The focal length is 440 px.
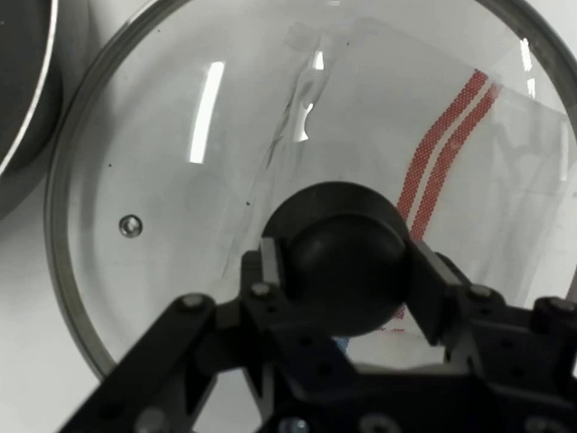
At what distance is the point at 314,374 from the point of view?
0.287ft

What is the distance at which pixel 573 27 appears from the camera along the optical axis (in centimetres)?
30.1

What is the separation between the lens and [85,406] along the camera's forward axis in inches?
3.22

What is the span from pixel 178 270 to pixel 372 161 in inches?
5.01

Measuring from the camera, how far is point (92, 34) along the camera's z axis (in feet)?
0.760

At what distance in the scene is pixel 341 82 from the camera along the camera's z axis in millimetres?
236

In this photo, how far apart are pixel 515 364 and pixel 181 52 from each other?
0.724 ft

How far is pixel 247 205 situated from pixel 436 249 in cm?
11.1

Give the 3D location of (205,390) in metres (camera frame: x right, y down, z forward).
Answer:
(-0.022, 0.047, 0.117)

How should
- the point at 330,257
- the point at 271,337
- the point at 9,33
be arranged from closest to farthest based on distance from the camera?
1. the point at 271,337
2. the point at 330,257
3. the point at 9,33

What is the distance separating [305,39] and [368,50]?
4.2 centimetres

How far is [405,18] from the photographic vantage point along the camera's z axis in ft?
0.878

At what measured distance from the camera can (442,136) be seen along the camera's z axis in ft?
0.799

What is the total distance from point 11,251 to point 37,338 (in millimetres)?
53

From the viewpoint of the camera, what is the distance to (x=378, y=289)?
0.491 ft

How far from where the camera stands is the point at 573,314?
0.120 meters

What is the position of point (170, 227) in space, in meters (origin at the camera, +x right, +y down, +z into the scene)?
(-0.069, 0.007, 0.254)

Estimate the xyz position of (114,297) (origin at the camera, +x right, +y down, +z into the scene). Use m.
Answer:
(-0.102, 0.048, 0.252)

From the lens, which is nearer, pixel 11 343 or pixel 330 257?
pixel 330 257

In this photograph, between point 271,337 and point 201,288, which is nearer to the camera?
point 271,337

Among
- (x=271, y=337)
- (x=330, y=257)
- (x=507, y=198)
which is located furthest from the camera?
(x=507, y=198)

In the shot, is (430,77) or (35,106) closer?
(35,106)

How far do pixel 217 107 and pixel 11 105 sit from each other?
0.360 feet
